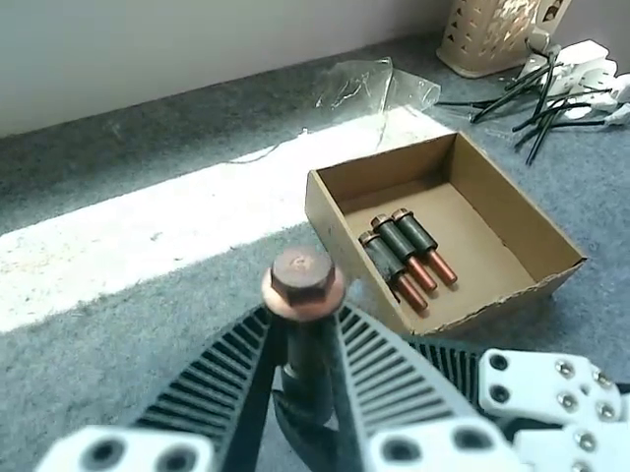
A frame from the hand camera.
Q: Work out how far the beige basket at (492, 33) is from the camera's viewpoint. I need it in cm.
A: It's 50.8 centimeters away.
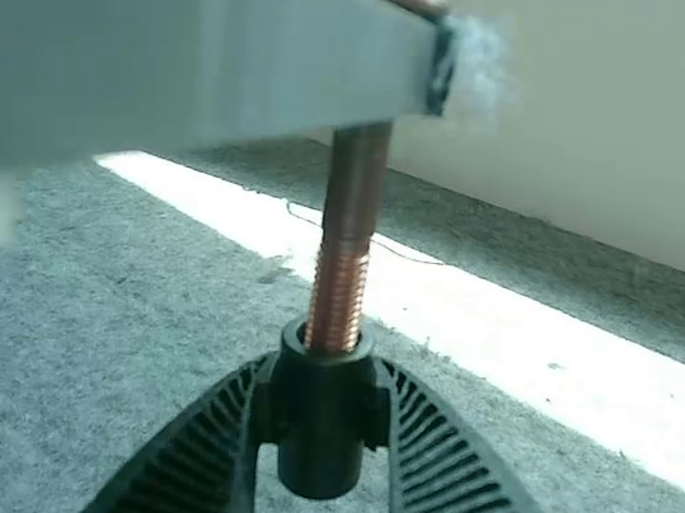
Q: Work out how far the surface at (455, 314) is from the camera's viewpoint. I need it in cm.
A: It's 36.8 centimeters away.
